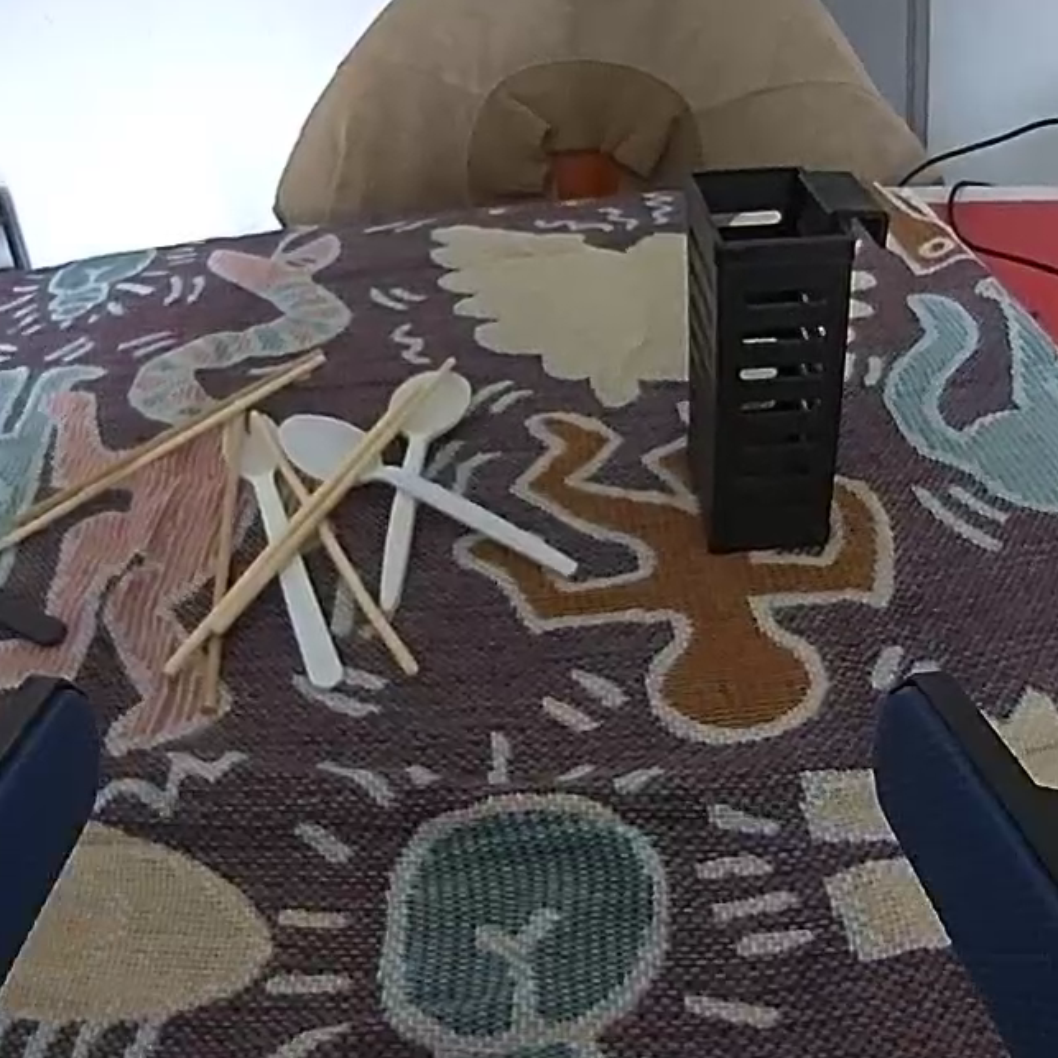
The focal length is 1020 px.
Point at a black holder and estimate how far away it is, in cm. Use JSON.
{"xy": [765, 323], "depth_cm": 31.9}
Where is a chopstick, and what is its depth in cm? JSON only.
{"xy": [61, 502], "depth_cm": 43.6}
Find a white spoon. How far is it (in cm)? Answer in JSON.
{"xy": [318, 441], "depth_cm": 43.9}
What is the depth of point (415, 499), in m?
0.41
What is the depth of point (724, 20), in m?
0.79
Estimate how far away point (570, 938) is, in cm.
23.9
